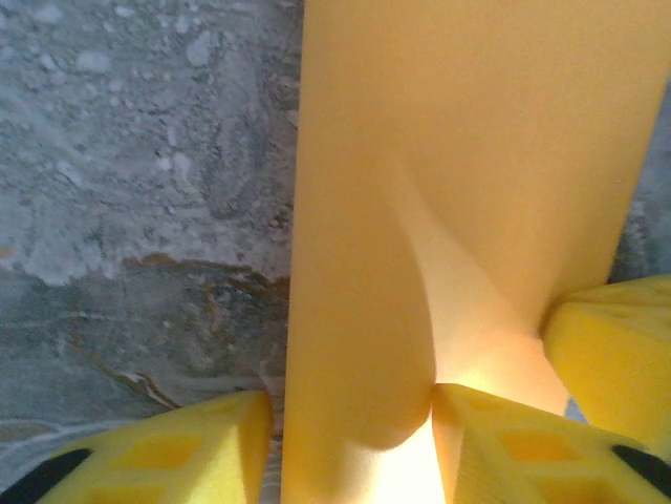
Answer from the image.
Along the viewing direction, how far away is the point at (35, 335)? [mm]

roughly 72mm

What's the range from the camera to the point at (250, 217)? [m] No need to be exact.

roughly 0.08m

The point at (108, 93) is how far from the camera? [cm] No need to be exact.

roughly 6cm

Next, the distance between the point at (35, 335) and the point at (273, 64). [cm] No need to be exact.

roughly 6cm

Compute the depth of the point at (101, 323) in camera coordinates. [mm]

roughly 75mm

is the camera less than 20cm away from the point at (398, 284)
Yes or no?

yes

